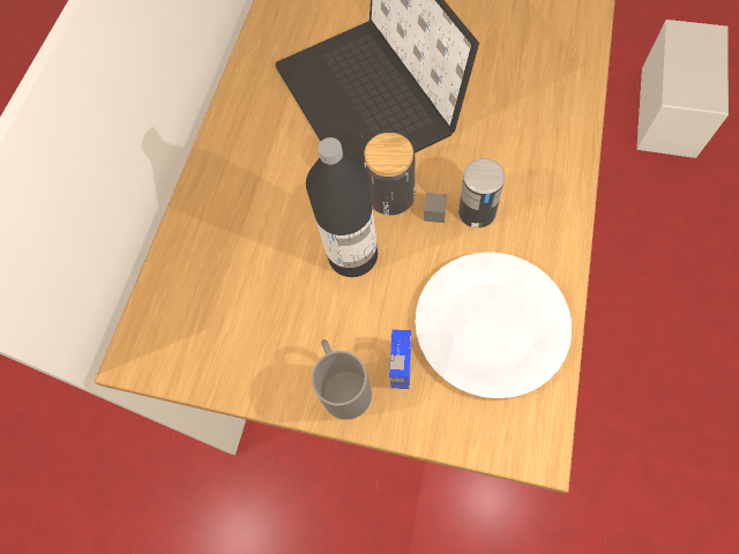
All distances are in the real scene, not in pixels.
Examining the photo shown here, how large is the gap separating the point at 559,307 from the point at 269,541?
1224 millimetres

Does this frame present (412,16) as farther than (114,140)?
Yes

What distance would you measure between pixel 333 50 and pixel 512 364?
730 mm

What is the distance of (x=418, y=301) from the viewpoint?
3.150ft

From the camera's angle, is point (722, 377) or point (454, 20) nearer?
point (454, 20)

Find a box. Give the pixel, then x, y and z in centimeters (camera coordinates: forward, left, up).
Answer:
(400, 359), at (86.2, -4.5, -12.2)

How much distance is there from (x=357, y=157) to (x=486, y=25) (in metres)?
0.419

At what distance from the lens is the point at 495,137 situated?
1.103 meters

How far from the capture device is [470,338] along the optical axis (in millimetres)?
945

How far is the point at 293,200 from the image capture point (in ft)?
3.538

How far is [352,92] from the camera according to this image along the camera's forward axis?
3.783ft

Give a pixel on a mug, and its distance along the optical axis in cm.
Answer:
[341, 383], 93.0 cm

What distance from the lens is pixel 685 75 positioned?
6.522ft

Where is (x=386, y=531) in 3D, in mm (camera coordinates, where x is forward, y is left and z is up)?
(1711, -49, -744)

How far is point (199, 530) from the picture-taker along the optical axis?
5.733ft

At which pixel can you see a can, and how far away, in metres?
[480, 193], 0.921 metres

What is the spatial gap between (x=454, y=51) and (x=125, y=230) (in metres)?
0.643

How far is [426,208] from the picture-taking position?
39.76 inches

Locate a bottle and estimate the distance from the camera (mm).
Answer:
(343,209), 799 mm

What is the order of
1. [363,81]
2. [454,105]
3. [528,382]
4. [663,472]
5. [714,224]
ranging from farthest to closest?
[714,224]
[663,472]
[363,81]
[454,105]
[528,382]

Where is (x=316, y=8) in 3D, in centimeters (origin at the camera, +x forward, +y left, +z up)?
(127.0, 11.4, 58.3)
